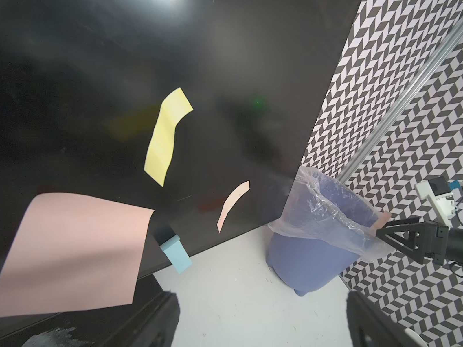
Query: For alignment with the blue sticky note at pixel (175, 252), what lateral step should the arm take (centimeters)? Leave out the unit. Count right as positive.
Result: -8.3
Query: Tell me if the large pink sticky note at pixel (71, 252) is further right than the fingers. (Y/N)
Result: N
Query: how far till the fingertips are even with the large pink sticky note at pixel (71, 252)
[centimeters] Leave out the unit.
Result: 4.3
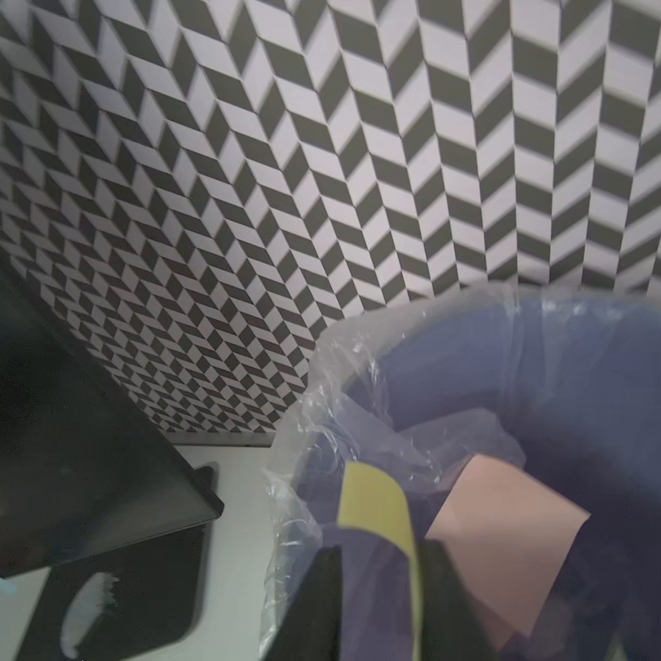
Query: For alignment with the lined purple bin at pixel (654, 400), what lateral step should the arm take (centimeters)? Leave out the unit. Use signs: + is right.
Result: 17.8
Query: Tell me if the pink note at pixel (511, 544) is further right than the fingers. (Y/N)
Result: Y
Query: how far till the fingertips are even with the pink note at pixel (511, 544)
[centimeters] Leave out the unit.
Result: 8.7
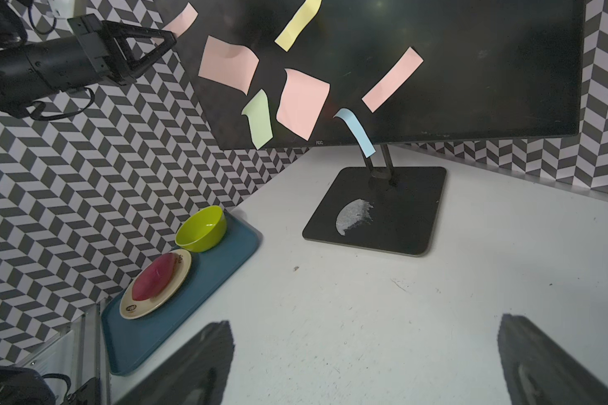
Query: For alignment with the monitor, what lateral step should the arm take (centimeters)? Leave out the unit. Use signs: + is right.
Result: 8.7
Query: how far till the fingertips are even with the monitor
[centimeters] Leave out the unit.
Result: 21.8
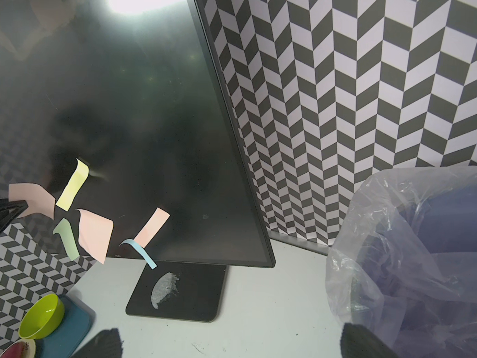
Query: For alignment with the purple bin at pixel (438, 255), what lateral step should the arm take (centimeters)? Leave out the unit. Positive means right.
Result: 20.3
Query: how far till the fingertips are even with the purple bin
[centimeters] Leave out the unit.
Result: 10.6
